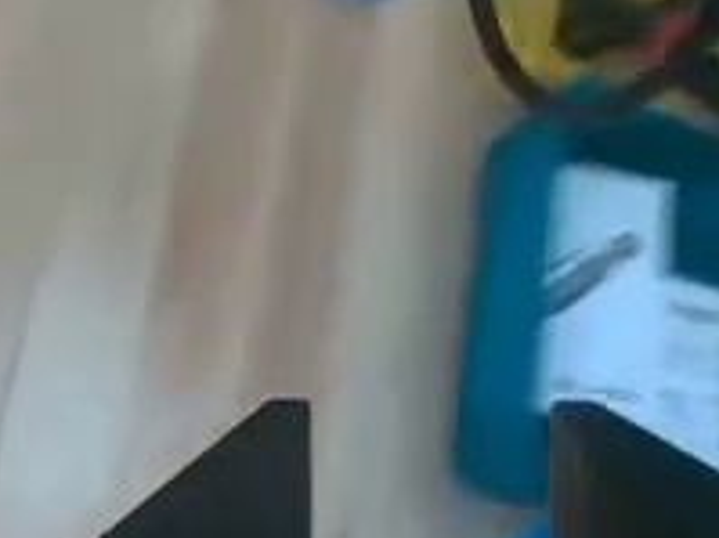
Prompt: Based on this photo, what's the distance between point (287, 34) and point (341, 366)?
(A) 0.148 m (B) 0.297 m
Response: (A)

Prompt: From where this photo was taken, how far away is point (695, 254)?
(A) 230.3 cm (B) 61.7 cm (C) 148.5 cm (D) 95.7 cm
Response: (B)

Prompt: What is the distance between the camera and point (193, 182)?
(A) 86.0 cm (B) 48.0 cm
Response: (B)

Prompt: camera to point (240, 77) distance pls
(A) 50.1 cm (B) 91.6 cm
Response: (A)

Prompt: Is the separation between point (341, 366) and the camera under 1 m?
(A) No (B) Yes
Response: (B)

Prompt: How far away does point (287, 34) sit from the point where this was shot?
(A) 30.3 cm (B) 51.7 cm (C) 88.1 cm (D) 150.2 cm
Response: (B)

